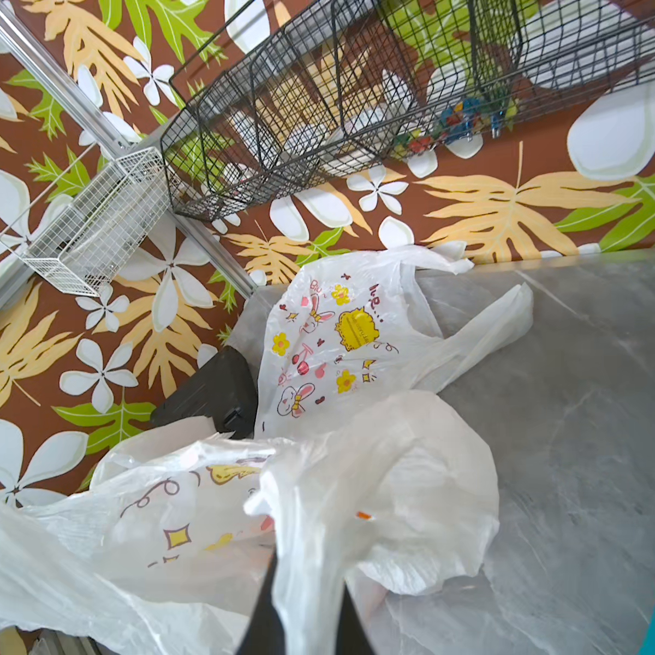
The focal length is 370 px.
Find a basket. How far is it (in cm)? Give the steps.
Location: (89, 239)
Endpoints: (36, 271), (166, 188)
Span in the image = sqrt((166 - 36)^2 + (271 - 188)^2) = 154 px
True span ≈ 26.1 cm
Distance = focal length * true span / span in the image = 370 * 26.1 / 154 = 62.7 cm
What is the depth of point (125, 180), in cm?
75.6
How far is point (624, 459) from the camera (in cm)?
35.0
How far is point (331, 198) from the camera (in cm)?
64.3
